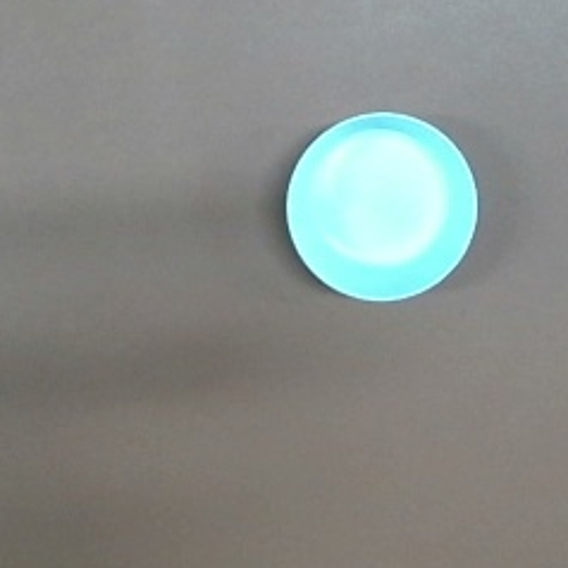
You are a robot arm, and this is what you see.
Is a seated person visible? no
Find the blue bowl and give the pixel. (383, 206)
